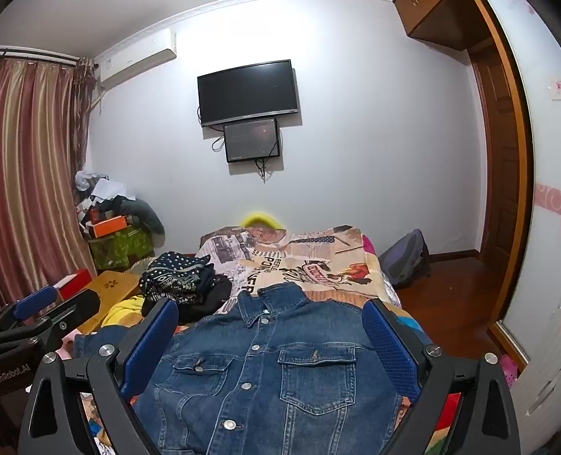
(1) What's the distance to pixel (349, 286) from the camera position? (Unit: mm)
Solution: About 659 mm from the camera.
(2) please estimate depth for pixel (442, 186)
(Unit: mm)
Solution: That's 1609 mm.
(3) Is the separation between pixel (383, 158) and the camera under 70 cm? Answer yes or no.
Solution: No
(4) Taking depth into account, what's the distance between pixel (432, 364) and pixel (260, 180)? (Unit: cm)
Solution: About 172.7 cm, straight-line.
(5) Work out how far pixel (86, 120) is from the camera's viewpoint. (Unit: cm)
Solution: About 151.9 cm.
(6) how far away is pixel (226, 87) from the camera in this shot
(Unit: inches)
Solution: The depth is 57.8 in.
